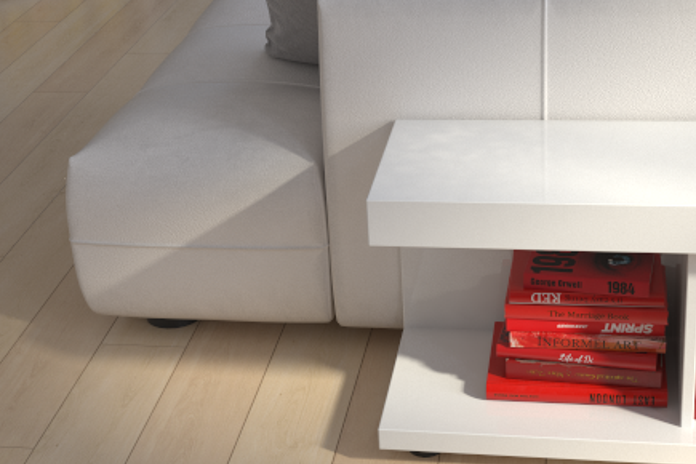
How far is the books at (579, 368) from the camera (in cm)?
248.9
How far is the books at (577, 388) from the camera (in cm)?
249.8
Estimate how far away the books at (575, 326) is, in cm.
247.2
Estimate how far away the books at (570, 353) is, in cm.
247.2
